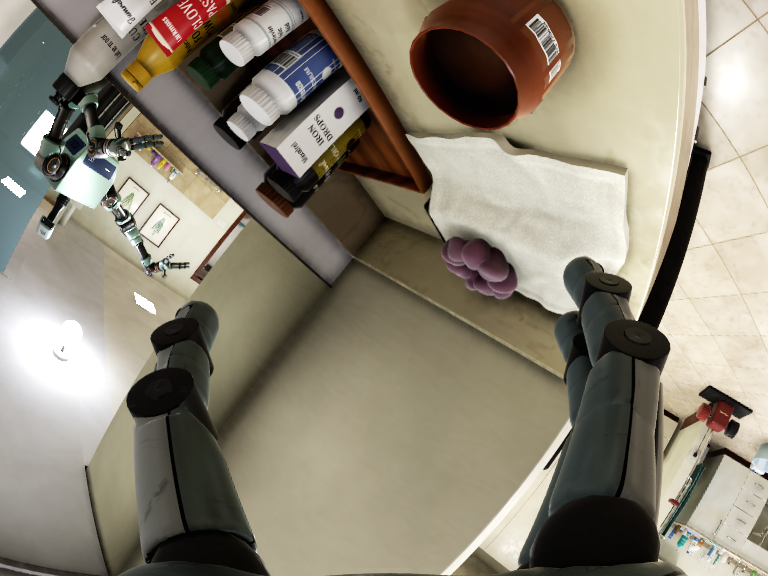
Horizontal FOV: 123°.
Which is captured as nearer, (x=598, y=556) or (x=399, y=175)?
(x=598, y=556)

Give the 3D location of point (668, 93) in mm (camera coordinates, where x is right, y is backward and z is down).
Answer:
(202, -170, -138)

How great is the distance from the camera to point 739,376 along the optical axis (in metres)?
1.366

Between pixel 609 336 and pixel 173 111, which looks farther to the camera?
pixel 173 111

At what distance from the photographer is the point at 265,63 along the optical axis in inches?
19.70

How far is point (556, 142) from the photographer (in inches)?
11.84

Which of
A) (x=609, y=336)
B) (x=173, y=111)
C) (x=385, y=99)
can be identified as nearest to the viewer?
(x=609, y=336)

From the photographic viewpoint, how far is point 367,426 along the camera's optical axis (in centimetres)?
62.3

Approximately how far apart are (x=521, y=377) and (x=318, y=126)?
47.9 centimetres

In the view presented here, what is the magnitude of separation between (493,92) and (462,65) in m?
0.031

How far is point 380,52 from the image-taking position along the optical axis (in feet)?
1.139

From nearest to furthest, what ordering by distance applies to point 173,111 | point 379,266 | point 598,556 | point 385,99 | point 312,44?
point 598,556 → point 312,44 → point 385,99 → point 173,111 → point 379,266

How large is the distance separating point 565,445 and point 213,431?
0.093 metres

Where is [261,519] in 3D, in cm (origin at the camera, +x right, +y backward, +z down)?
(-25.7, -60.9, 48.5)

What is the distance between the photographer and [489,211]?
0.464m

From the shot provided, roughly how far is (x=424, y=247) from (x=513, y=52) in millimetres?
581

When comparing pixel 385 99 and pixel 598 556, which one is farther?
pixel 385 99

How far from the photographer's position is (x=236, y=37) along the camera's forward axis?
0.292m

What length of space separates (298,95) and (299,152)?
7.0 cm

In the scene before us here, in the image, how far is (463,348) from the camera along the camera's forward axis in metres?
0.616

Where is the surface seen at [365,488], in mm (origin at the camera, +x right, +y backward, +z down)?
(-33, -560, 353)

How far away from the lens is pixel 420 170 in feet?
1.689

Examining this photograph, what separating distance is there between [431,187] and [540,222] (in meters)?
0.215
